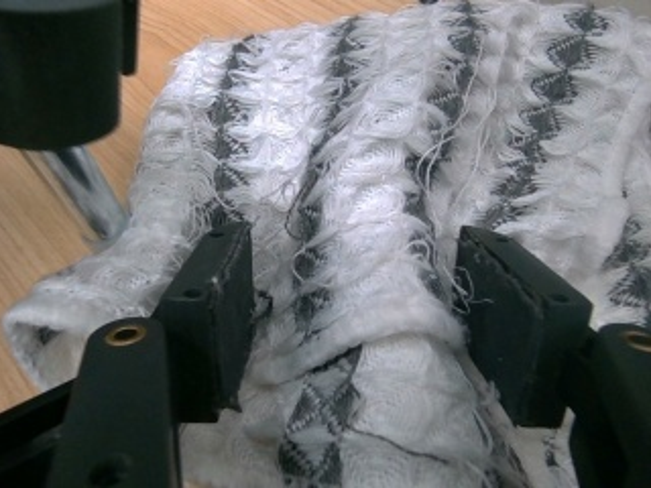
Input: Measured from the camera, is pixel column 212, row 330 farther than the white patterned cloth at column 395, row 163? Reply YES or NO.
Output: NO.
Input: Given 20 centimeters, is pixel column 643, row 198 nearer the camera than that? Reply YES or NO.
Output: YES.
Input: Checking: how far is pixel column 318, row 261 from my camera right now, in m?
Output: 0.091 meters.
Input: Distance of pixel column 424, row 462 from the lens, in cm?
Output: 7.0 centimeters.
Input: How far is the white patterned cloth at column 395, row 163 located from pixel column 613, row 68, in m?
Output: 0.065 meters.
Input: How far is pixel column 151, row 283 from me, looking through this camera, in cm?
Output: 8.7 centimeters.
